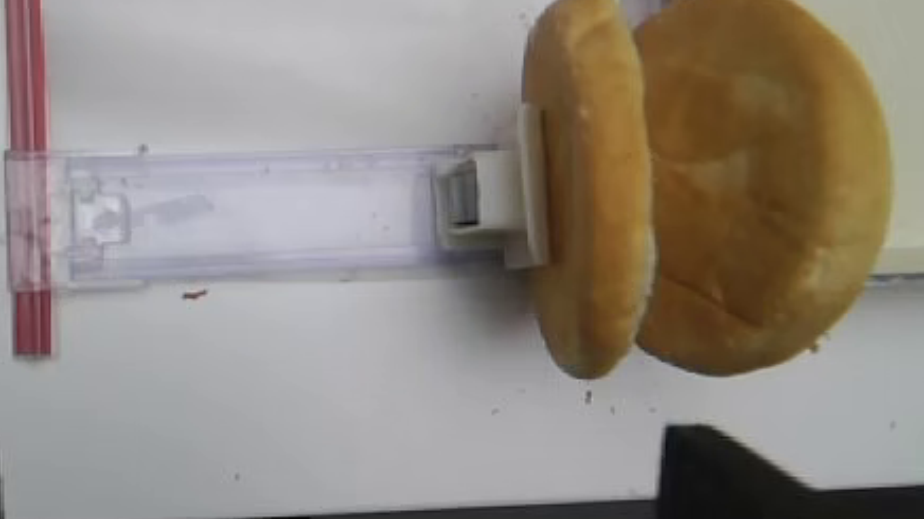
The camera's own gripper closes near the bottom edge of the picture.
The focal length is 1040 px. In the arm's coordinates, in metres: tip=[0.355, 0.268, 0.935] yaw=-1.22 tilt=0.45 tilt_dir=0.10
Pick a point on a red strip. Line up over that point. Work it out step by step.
Red strip: at (28, 100)
Going straight down, the gripper lands at: (249, 403)
Offset right in the image ≈ -0.062 m
Offset up in the image ≈ 0.087 m
Image right, in the arm's axes = (cos(yaw), sin(yaw)) = (cos(-1.22), sin(-1.22)) = (0.344, -0.939)
Image up, in the arm's axes = (-sin(yaw), cos(yaw)) = (0.939, 0.344)
Move = offset right · image right + offset up · image up = -0.062 · (0.344, -0.939) + 0.087 · (0.939, 0.344) = (0.060, 0.088) m
Goal = tip + move = (0.355, 0.268) + (0.060, 0.088) = (0.415, 0.356) m
Distance to move = √(0.060² + 0.088²) = 0.107 m
Lined up before moving (within 0.02 m)? 0.107 ≥ 0.02, so no
